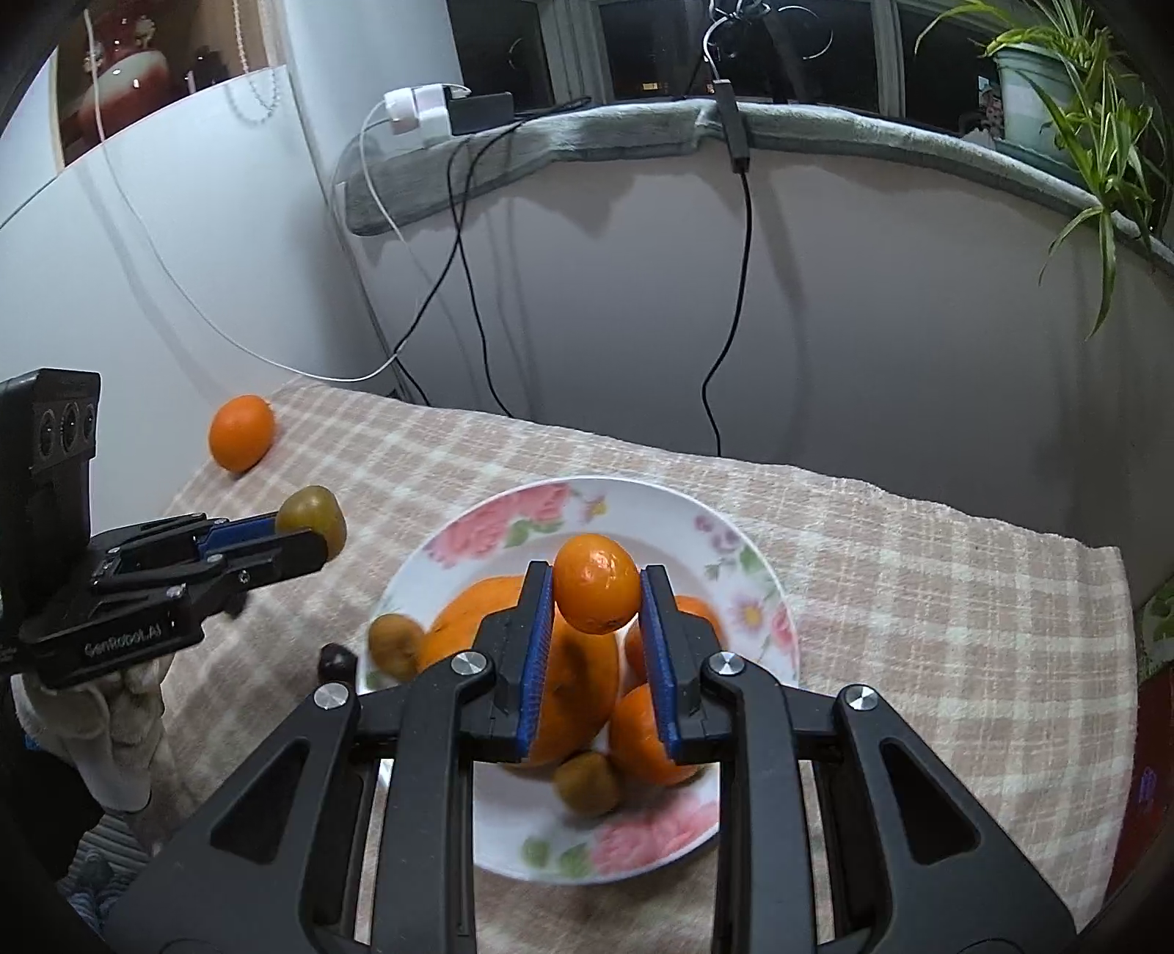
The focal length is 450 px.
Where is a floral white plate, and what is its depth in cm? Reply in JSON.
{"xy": [523, 833], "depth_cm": 11.7}
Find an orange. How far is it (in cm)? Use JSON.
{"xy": [596, 577], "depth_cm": 11.0}
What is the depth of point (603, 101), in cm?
83.1
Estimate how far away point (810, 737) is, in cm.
6.0
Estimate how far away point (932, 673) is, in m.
0.14
